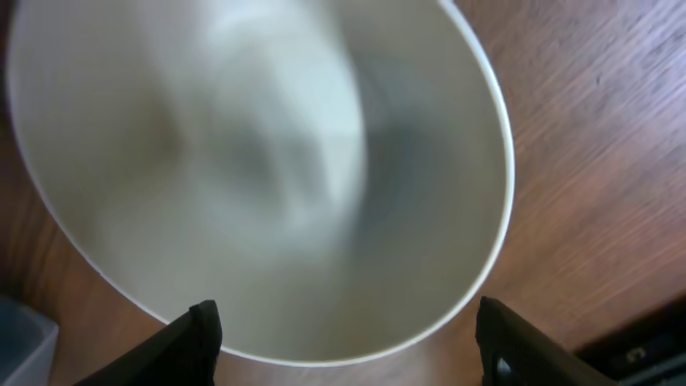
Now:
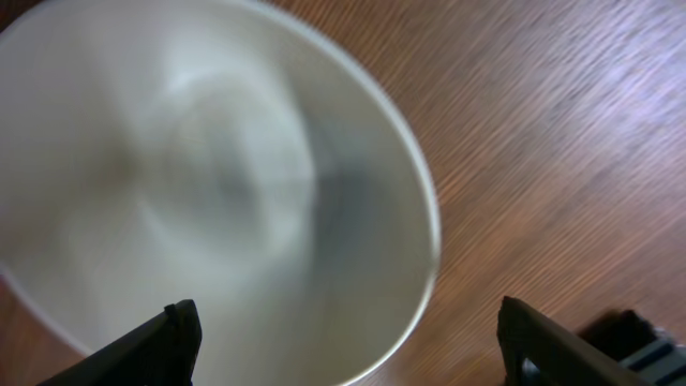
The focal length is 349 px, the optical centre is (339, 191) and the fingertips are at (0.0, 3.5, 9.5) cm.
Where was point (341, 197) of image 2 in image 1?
[390, 155]
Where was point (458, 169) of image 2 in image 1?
[524, 126]
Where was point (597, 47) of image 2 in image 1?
out of view
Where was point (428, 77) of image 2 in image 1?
[499, 16]
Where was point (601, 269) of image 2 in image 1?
[685, 246]
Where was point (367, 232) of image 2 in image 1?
[417, 193]
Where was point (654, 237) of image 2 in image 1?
out of view
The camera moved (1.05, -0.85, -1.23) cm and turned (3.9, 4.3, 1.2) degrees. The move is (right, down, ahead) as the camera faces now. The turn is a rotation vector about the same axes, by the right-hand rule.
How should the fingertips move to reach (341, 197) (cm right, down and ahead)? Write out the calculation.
In image 1: (390, 155)
Lens distortion: small
With the camera's turn undone = (390, 155) rotated by (-3.9, -4.3, -1.2) degrees = (363, 178)
Disparity in x = 363 − 341 = 22 px
Pixels from centre = 363 − 339 = 24 px
Depth = (focal length × move right − pixels from centre × move ahead) ÷ disparity = (349 × 1.05 − 24 × (-1.23)) ÷ 22 = (366.45 − (-29.52)) ÷ 22 = 395.97 ÷ 22 = 18.0 cm
Right of the camera = (x − centre x) × depth ÷ focal length = (341 − 339) × 18.0 ÷ 349 = 0.1 cm
Down from the camera = (y − centre y) × depth ÷ focal length = (197 − 191) × 18.0 ÷ 349 = 0.3 cm
From the fingertips = (right, down, depth) − fingertips = (0.1, 0.3, 18.0) − (0.0, 3.5, 9.5) = (0.1, -3.2, 8.5) cm
Would closing now pinch that exact spot? no
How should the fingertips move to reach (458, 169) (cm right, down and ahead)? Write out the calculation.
In image 1: (524, 126)
Lens distortion: small
With the camera's turn undone = (524, 126) rotated by (-3.9, -4.3, -1.2) degrees = (489, 149)
Disparity in x = 489 − 458 = 31 px
Pixels from centre = 489 − 339 = 150 px
Depth = (focal length × move right − pixels from centre × move ahead) ÷ disparity = (349 × 1.05 − 150 × (-1.23)) ÷ 31 = (366.45 − (-184.5)) ÷ 31 = 550.95 ÷ 31 = 17.8 cm
Right of the camera = (x − centre x) × depth ÷ focal length = (458 − 339) × 17.8 ÷ 349 = 6.1 cm
Down from the camera = (y − centre y) × depth ÷ focal length = (169 − 191) × 17.8 ÷ 349 = -1.1 cm
From the fingertips = (right, down, depth) − fingertips = (6.1, -1.1, 17.8) − (0.0, 3.5, 9.5) = (6.1, -4.6, 8.3) cm
Would closing now pinch that exact spot? no
